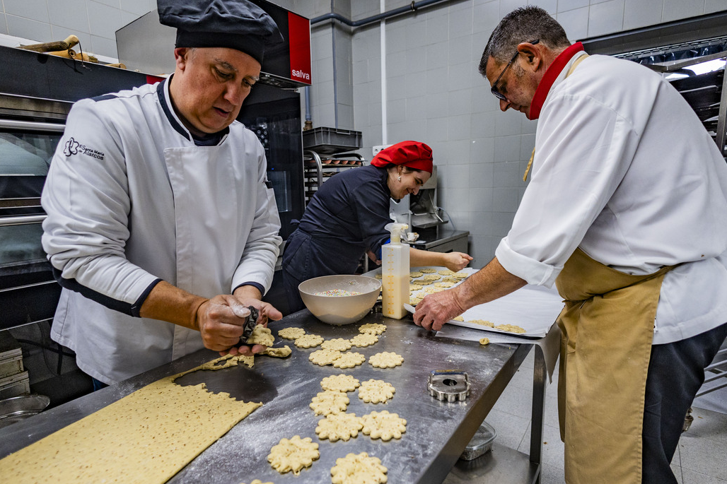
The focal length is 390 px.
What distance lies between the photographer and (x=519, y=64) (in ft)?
4.38

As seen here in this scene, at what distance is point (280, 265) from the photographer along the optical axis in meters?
3.26

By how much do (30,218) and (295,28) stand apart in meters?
2.39

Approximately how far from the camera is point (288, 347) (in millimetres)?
1246

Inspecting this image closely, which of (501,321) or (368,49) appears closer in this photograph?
(501,321)

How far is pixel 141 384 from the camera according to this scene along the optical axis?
1059 millimetres

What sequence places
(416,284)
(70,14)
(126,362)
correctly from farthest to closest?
(70,14) → (416,284) → (126,362)

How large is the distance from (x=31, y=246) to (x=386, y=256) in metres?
1.84

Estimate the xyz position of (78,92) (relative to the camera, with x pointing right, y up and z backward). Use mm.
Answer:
(-1495, 783, -2033)

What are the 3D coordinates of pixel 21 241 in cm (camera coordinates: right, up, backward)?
(-172, 0, -192)

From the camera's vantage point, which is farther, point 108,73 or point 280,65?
point 280,65

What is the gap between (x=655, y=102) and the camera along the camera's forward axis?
1.06 m

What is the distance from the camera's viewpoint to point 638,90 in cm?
105

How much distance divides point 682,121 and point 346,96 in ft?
14.1

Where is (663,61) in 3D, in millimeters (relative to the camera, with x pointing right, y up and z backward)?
(2466, 1475, -3226)

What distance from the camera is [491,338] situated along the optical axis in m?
1.35

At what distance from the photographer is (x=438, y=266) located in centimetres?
242

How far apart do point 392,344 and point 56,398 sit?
6.44 feet

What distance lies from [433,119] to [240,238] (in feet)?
11.7

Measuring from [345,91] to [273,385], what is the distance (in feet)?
14.7

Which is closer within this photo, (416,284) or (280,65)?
(416,284)

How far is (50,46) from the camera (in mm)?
1956

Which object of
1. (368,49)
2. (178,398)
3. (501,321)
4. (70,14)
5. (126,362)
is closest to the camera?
(178,398)
